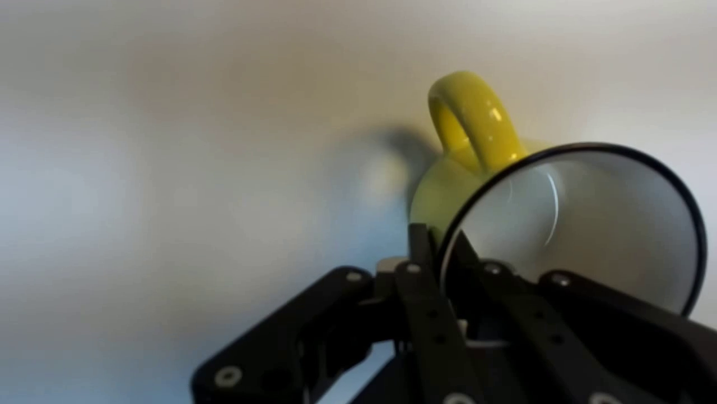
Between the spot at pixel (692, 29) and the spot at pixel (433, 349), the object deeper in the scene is the spot at pixel (692, 29).
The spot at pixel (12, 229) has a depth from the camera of 7.9 in.
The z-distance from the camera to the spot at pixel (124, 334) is 8.6 in.
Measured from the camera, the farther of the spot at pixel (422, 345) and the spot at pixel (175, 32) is the spot at pixel (175, 32).
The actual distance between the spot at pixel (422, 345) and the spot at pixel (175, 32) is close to 6.6 in.
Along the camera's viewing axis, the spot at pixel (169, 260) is 8.2 in out.
